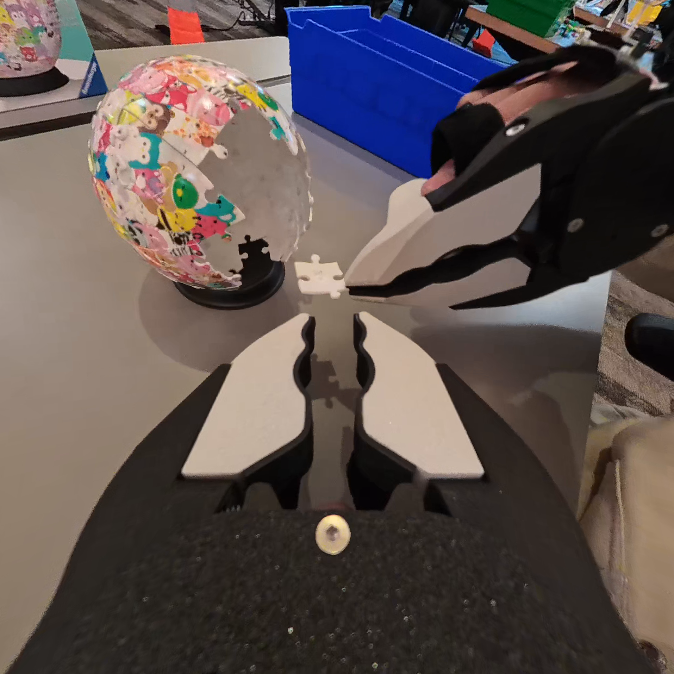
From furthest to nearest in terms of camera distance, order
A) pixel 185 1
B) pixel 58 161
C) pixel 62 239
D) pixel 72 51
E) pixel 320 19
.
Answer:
pixel 185 1
pixel 320 19
pixel 72 51
pixel 58 161
pixel 62 239

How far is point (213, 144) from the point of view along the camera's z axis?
12.8 cm

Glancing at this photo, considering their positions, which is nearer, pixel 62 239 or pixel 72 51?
pixel 62 239

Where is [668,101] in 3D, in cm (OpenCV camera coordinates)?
(10.7, -7.6, 9.2)

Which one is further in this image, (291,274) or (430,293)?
(291,274)

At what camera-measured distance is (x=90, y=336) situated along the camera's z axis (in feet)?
0.63

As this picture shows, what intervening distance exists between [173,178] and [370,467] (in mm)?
145

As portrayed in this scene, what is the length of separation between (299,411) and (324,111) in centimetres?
47.5

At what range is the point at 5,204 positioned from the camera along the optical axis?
0.23 metres

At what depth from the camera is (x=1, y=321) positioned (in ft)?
0.61

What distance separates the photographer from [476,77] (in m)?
0.44

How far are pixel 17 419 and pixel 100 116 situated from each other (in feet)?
0.54

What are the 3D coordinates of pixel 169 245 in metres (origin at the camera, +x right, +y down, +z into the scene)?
(-0.086, -0.047, 0.147)

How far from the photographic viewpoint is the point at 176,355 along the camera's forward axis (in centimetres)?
19.6

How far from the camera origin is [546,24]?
1.08 metres

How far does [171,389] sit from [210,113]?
6.03 inches

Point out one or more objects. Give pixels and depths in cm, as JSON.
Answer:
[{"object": "puzzle ball", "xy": [189, 175], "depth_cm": 12.8}, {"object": "blue bin", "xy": [365, 91], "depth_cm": 35.6}, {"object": "desk", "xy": [54, 292], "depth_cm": 20.3}]

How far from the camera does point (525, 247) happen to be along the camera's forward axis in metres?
0.14
